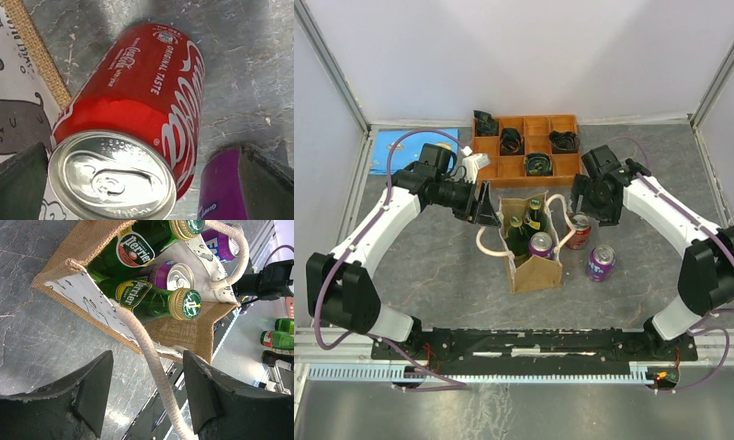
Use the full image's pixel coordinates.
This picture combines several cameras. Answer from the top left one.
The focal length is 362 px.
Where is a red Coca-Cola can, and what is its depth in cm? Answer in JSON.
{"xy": [137, 115], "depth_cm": 13.8}
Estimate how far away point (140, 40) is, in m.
0.195
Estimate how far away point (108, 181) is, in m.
0.145
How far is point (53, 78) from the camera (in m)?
0.256
